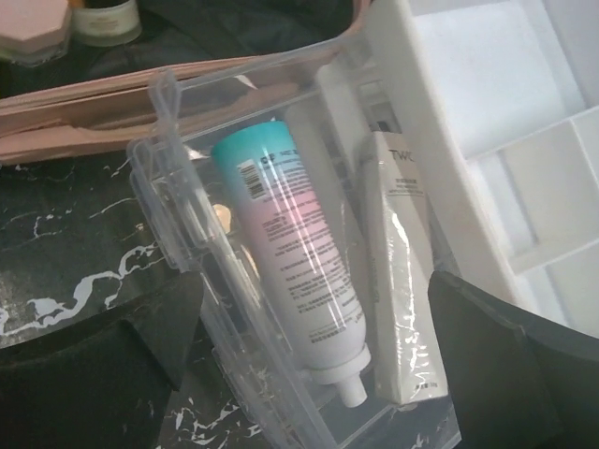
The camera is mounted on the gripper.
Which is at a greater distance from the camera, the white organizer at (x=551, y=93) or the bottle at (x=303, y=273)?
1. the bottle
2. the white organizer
2. the white organizer
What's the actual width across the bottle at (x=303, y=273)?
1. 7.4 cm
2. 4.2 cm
2. 4.2 cm
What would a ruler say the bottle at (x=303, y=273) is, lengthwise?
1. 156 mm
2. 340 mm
1. 156 mm
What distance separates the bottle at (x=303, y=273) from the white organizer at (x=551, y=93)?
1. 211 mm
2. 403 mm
1. 211 mm
